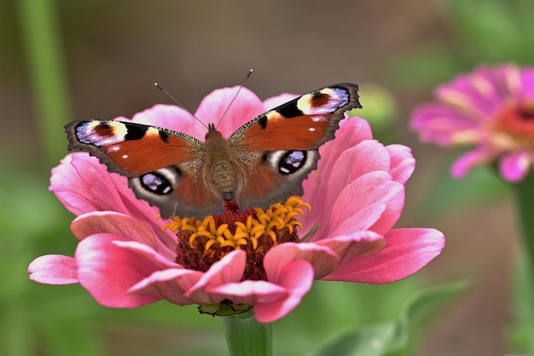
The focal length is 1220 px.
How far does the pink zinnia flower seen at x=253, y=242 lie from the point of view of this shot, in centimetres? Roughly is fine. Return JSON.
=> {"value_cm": 22}
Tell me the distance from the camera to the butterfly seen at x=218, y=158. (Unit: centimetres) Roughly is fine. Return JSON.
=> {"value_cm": 22}
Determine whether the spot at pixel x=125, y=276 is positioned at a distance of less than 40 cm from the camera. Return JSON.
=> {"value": true}
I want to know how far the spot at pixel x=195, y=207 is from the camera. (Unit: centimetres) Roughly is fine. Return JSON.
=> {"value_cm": 21}
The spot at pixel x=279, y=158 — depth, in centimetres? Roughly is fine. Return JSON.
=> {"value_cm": 22}
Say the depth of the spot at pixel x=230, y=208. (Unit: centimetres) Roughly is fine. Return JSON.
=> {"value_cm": 23}
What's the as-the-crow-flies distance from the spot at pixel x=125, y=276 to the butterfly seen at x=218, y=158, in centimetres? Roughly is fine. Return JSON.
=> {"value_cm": 3}
